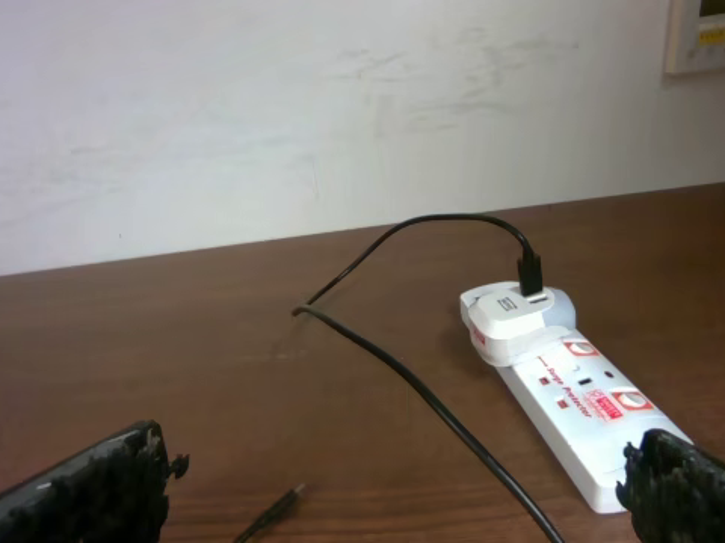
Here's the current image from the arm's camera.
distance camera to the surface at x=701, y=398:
11.7 in
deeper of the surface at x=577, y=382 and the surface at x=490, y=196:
The surface at x=490, y=196
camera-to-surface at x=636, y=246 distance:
18.6 in
